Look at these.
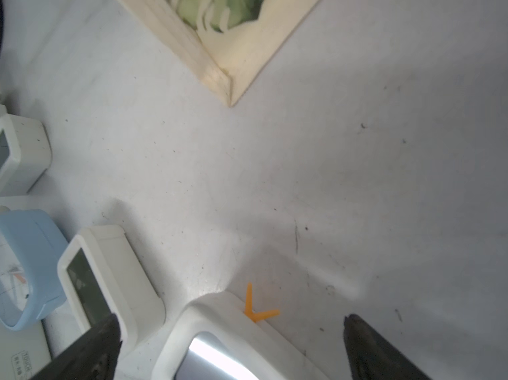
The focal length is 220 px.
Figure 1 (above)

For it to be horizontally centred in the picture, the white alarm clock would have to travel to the right.
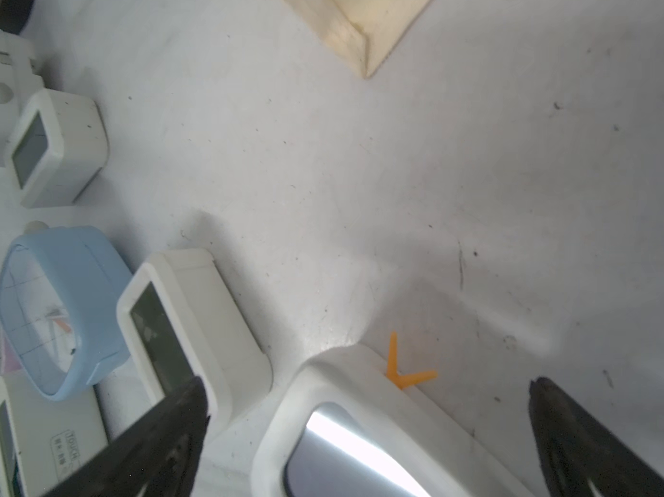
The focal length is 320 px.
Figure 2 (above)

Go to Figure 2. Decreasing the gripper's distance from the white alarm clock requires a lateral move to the left.
